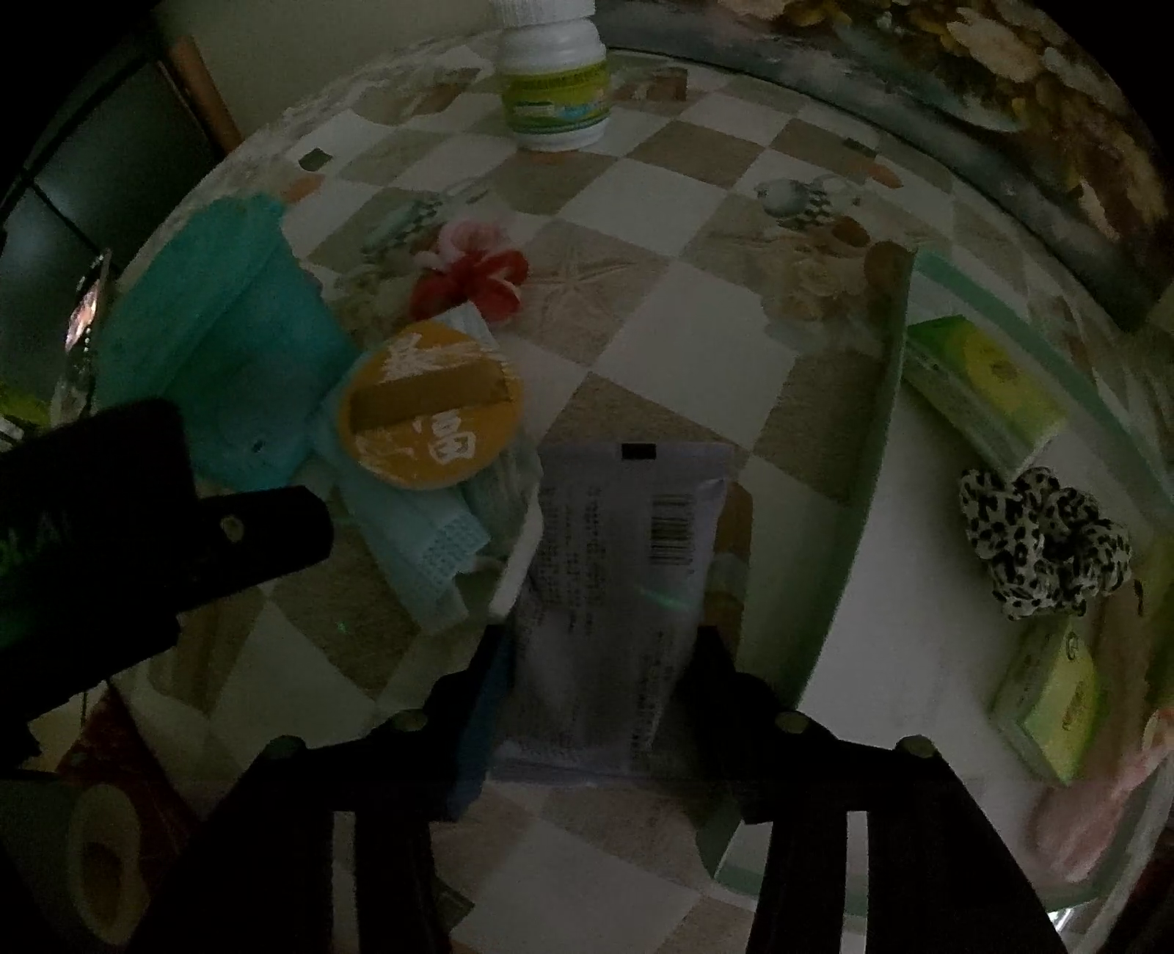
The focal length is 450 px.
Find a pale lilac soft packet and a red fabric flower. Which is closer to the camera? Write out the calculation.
Pale lilac soft packet: pixel (617, 588), depth: about 11.4 cm
Red fabric flower: pixel (478, 279), depth: about 14.4 cm
Comparison: 11.4 < 14.4
Closer: pale lilac soft packet
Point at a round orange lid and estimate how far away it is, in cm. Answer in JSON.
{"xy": [430, 404], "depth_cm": 11.2}
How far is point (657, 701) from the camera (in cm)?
10.5
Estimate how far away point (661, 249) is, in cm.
16.5
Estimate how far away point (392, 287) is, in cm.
17.0
